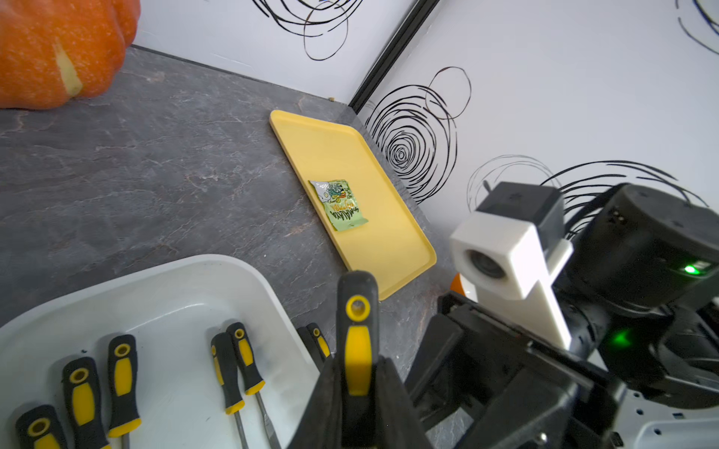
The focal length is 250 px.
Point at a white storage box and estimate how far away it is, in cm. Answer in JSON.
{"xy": [174, 292], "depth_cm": 20.9}
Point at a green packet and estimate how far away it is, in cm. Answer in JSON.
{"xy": [342, 204], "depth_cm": 45.8}
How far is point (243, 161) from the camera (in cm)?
37.8
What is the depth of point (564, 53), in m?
0.515
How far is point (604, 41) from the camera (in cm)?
48.0
